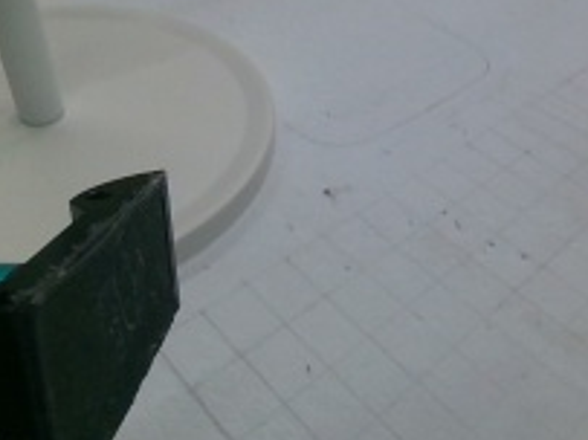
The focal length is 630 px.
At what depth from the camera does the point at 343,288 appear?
0.24 metres

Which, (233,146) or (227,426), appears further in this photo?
(233,146)

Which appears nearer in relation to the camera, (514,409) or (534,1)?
(514,409)

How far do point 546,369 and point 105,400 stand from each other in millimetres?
183

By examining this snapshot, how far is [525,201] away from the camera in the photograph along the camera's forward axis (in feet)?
0.92

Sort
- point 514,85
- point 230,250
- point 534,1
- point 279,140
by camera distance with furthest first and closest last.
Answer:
1. point 534,1
2. point 514,85
3. point 279,140
4. point 230,250

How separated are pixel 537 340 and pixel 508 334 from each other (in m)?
0.01

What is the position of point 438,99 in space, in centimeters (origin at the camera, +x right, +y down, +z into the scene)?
(8.0, -6.6, 33.5)

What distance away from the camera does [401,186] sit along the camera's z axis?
0.29 meters

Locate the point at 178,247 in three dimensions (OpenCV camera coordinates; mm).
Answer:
(-43, 10, 248)

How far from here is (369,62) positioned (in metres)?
0.36

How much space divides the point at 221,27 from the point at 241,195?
156 mm

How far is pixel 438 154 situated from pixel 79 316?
0.824 feet

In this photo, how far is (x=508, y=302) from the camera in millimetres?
241

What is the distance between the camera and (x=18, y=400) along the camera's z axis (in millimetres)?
68

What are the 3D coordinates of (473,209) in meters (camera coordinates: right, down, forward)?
(0.081, -0.005, 0.276)

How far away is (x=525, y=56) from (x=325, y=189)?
0.18 metres

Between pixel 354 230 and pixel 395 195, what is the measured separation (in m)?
0.03

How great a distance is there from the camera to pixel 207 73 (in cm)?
32.7

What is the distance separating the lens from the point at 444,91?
34.1 cm

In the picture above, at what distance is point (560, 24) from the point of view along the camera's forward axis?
1.326ft

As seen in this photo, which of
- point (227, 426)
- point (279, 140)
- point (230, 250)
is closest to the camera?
point (227, 426)

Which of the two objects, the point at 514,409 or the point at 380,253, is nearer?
the point at 514,409
